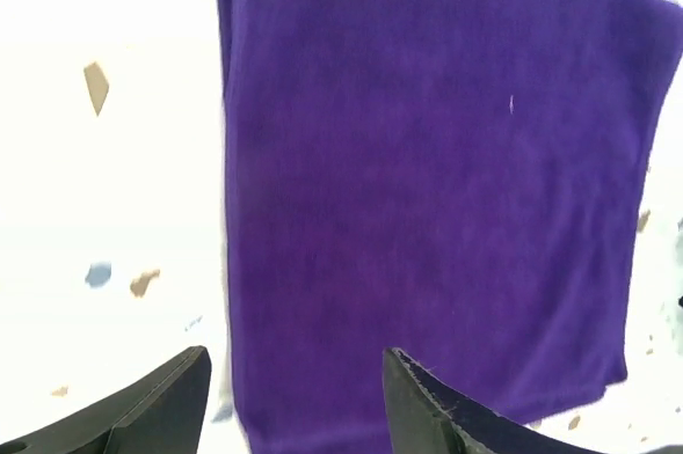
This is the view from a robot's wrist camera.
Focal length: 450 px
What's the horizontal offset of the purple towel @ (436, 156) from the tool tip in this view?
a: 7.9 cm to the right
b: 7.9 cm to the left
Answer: a: 7.9 cm to the right
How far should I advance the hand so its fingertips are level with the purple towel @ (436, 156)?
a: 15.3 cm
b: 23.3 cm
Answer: a: 15.3 cm
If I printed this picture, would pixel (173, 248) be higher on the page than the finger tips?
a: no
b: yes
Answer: b: yes
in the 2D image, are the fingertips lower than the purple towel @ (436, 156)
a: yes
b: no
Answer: a: yes
